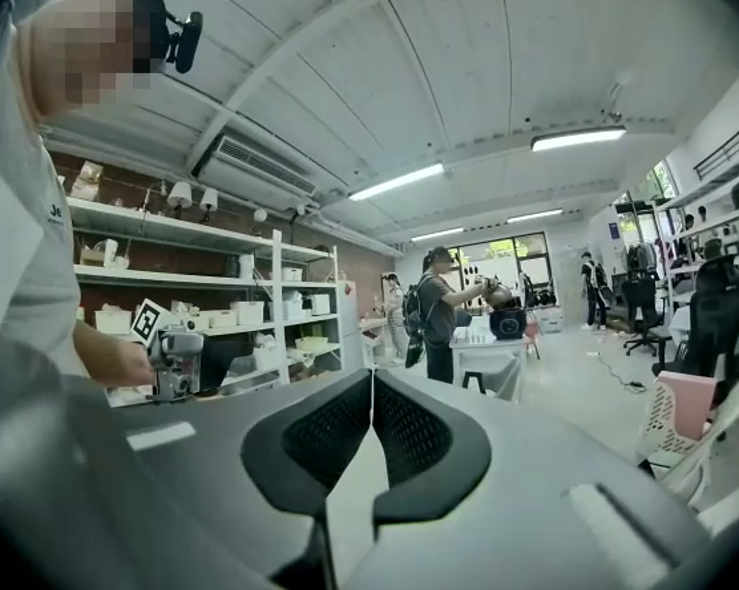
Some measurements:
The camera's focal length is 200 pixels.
What's the camera's distance to the person near (436, 307)? Tell me briefly.
The camera is 1.47m from the person near (436, 307).
What's the camera's distance to the spot at pixel (370, 342)? Tell me briefly.
The camera is 3.43m from the spot at pixel (370, 342).
What's the camera's distance to the spot at pixel (293, 254)? Tell me briefly.
The camera is 2.43m from the spot at pixel (293, 254).
